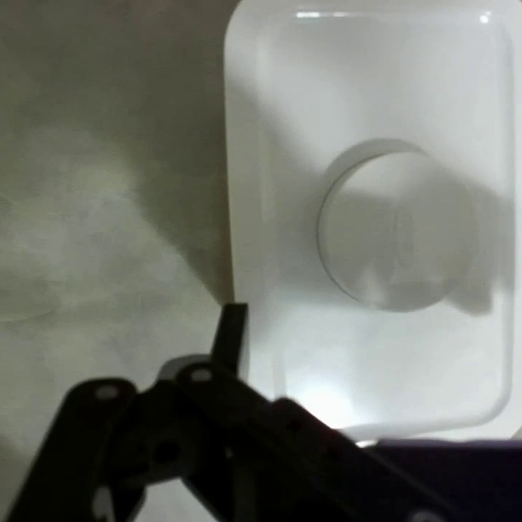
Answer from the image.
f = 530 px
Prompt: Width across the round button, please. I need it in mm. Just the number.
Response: 52

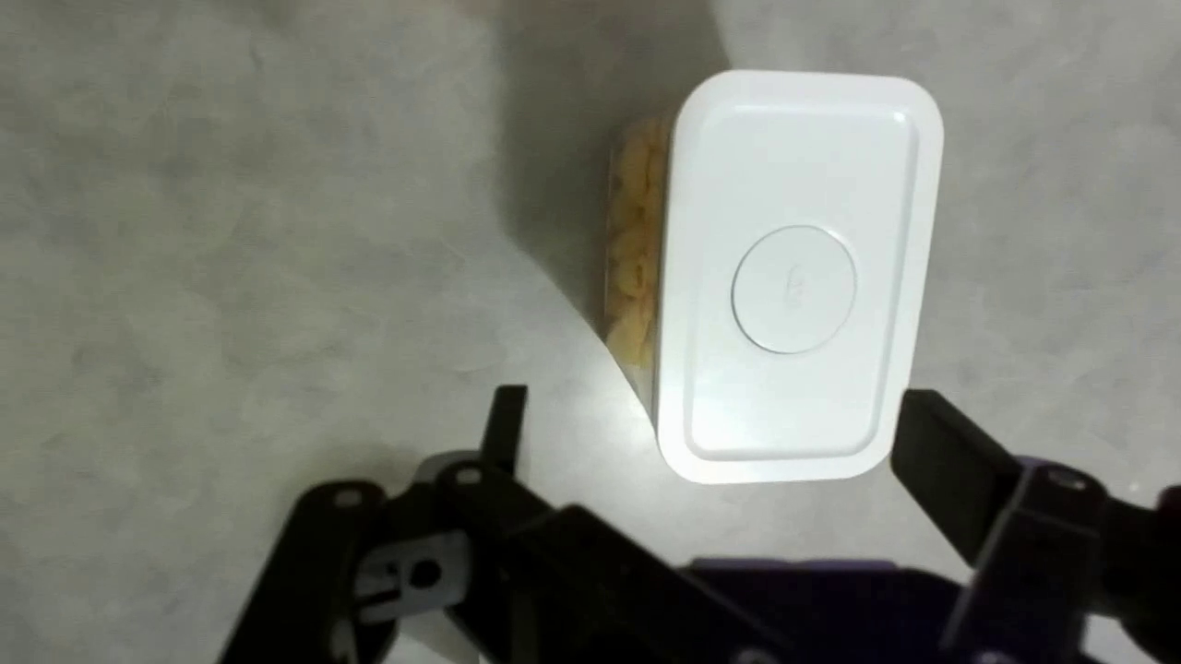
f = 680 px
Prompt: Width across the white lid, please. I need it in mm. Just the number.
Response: 104

